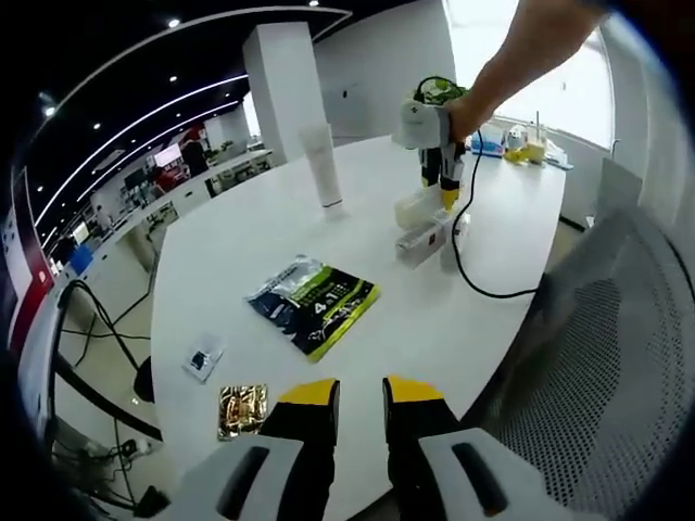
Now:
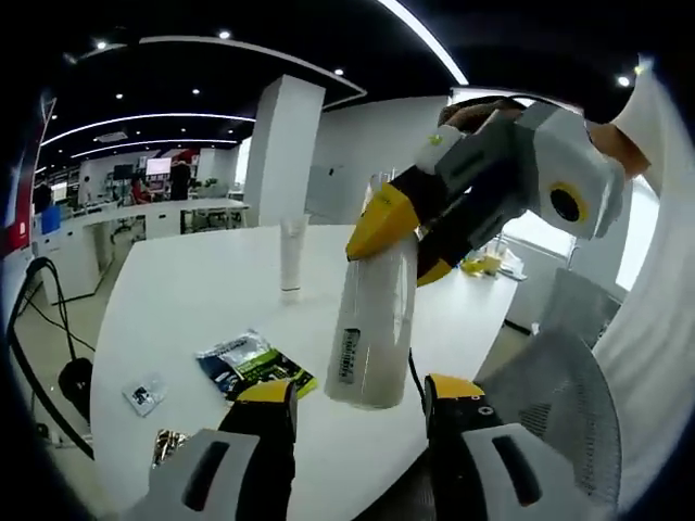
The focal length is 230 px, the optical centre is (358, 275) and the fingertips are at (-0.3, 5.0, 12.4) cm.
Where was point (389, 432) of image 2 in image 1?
[470, 326]
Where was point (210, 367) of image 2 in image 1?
[263, 305]
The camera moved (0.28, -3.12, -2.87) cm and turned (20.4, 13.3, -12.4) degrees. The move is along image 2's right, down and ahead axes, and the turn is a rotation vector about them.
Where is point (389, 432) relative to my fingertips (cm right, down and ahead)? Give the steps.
In image 1: (470, 326)
Lens distortion: too large to triangulate
Depth by eye ≈ 22.1 cm
Right of the camera ≈ 3.6 cm
Down from the camera ≈ 18.4 cm
Offset = (right, down, depth) - fingertips = (3.6, 18.4, 22.1) - (-0.3, 5.0, 12.4) = (3.9, 13.4, 9.7) cm
Between the fingers? no
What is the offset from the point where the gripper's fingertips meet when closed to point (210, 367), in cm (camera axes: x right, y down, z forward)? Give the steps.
In image 1: (263, 305)
Lens distortion: too large to triangulate
Depth by eye ≈ 25.2 cm
Right of the camera ≈ -20.6 cm
Down from the camera ≈ 12.9 cm
Offset = (right, down, depth) - fingertips = (-20.6, 12.9, 25.2) - (-0.3, 5.0, 12.4) = (-20.3, 7.9, 12.8) cm
Between the fingers? no
